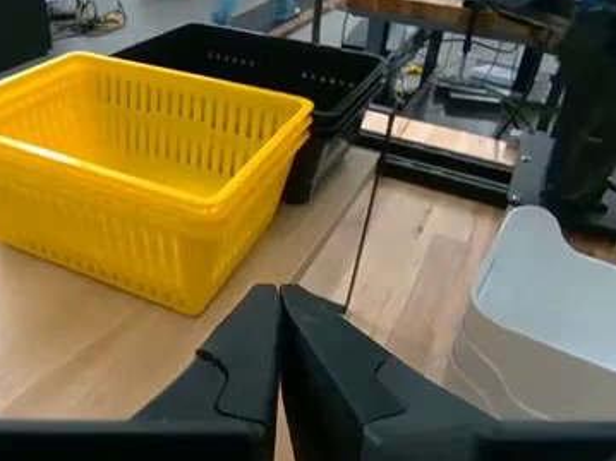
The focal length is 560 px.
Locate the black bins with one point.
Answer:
(273, 83)

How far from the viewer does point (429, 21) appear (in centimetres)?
161.6

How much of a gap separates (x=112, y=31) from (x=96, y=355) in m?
4.034

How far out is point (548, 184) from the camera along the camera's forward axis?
0.651 meters

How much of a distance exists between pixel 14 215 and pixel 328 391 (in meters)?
0.221

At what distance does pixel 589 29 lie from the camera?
53.2 centimetres

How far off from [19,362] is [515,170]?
0.598 m

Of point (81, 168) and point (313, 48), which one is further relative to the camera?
point (313, 48)

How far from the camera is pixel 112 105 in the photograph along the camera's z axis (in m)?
0.323

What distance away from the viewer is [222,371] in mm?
70

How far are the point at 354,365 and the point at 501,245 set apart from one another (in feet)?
1.128

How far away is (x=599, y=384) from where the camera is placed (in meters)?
0.290

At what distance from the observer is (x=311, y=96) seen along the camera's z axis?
0.389 m

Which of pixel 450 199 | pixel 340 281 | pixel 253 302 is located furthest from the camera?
pixel 450 199

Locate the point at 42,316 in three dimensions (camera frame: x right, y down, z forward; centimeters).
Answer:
(-11.7, 3.8, 23.3)

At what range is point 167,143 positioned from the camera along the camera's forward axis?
12.65 inches

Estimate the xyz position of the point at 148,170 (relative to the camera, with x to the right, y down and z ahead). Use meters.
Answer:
(-0.098, -0.037, 0.332)

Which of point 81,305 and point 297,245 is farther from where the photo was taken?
point 297,245
